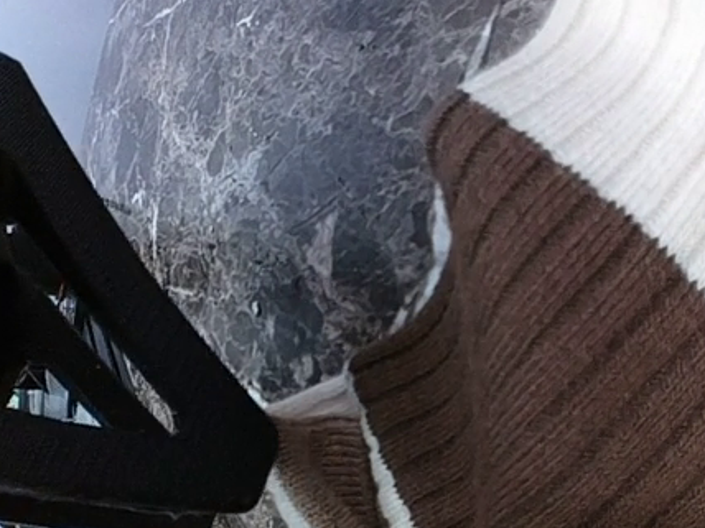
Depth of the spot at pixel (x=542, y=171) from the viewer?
around 7.4 cm
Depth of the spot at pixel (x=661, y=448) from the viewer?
around 5.3 cm
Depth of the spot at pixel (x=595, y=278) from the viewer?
around 6.4 cm
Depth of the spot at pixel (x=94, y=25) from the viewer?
around 61.0 cm
